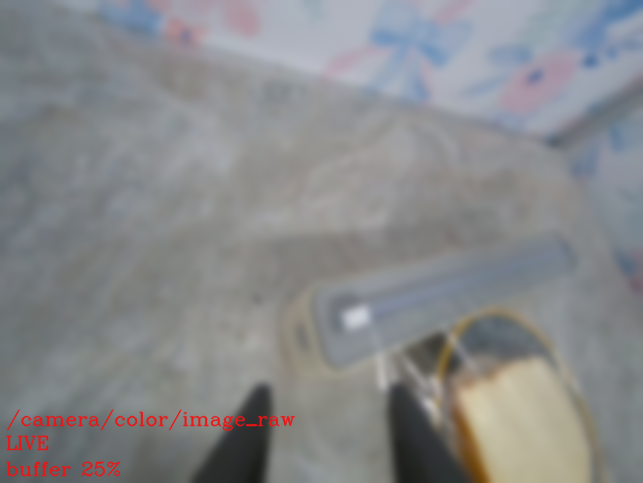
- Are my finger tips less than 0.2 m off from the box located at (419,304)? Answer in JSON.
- {"value": true}
